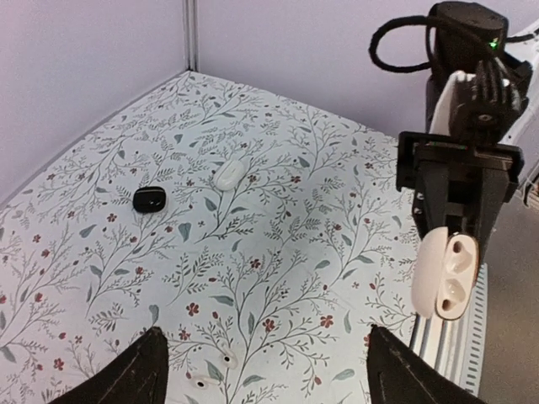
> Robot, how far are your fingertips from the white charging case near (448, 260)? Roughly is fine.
approx. 12 centimetres
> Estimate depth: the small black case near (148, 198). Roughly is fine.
approx. 41 centimetres
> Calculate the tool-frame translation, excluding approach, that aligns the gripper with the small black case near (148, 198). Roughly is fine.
left 18 centimetres, down 9 centimetres
